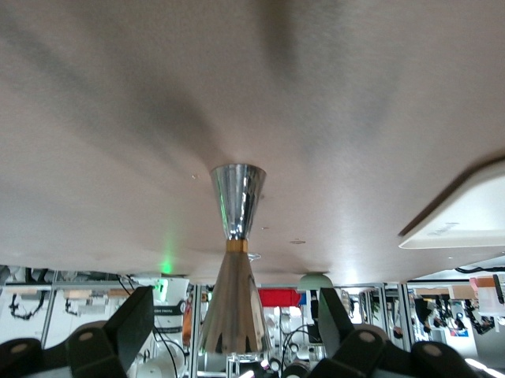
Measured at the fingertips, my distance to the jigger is 1.4in.
